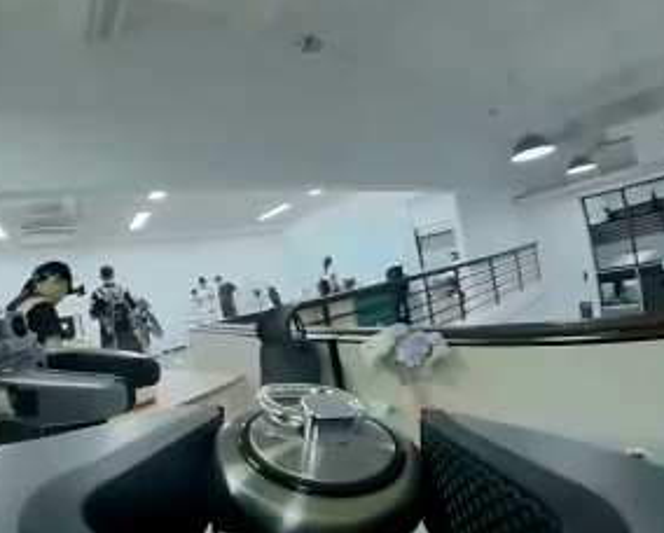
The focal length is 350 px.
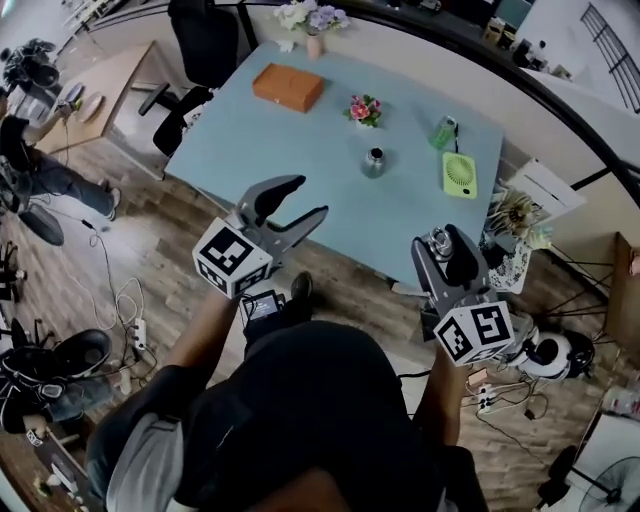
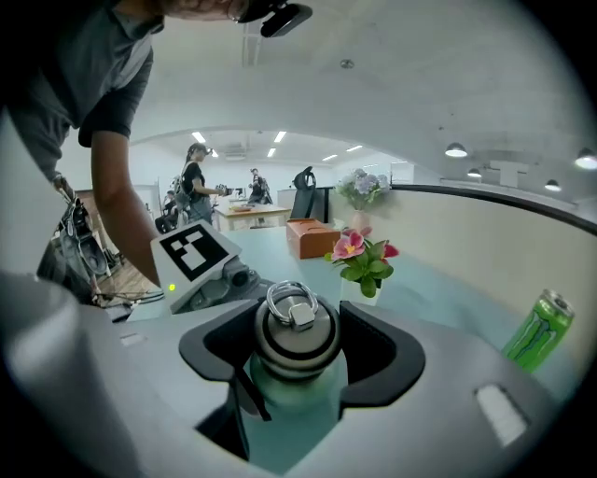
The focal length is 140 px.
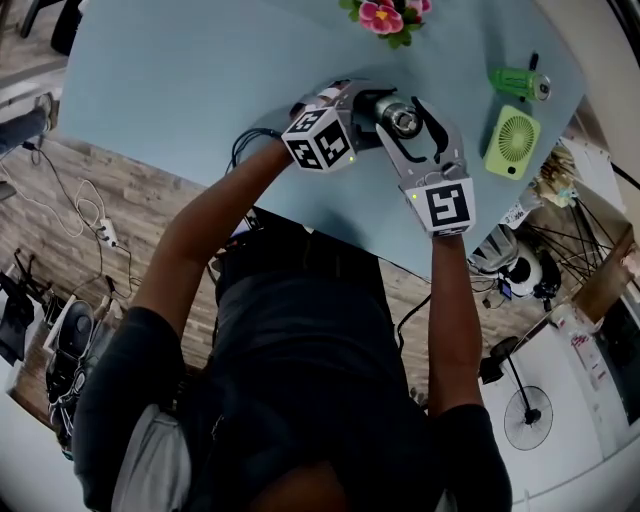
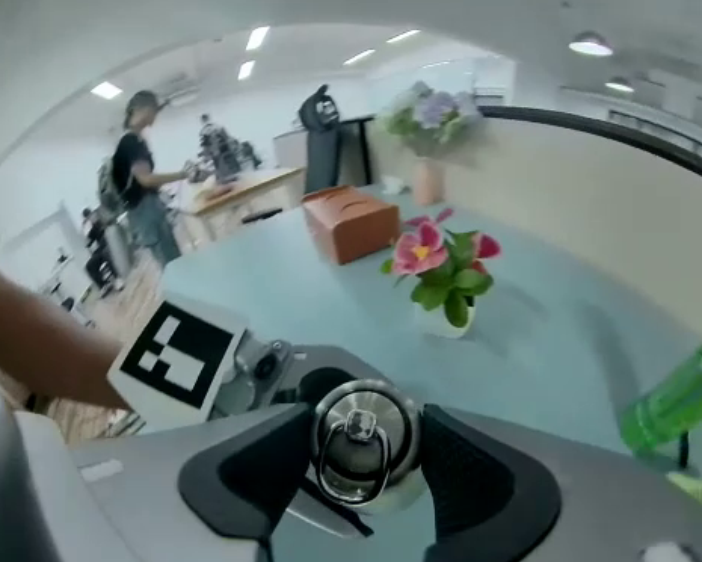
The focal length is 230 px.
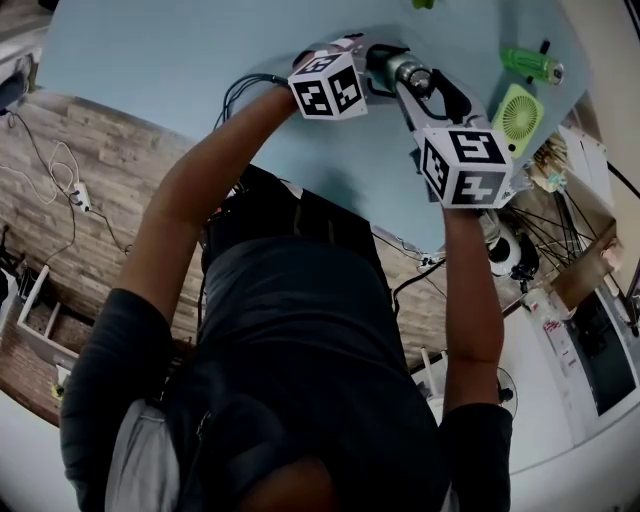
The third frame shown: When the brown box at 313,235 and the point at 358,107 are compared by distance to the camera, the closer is the brown box at 313,235.
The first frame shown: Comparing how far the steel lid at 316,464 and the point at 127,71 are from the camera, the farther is the point at 127,71.
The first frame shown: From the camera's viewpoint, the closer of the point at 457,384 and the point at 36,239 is the point at 457,384.
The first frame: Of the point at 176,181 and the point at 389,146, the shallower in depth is the point at 176,181.
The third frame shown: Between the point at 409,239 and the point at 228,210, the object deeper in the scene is the point at 228,210.
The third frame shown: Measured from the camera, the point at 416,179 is 3.8 m away.
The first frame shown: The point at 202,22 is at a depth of 2.5 m.
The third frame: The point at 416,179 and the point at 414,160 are 1.0 m apart.
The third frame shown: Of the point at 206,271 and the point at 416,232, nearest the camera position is the point at 206,271.
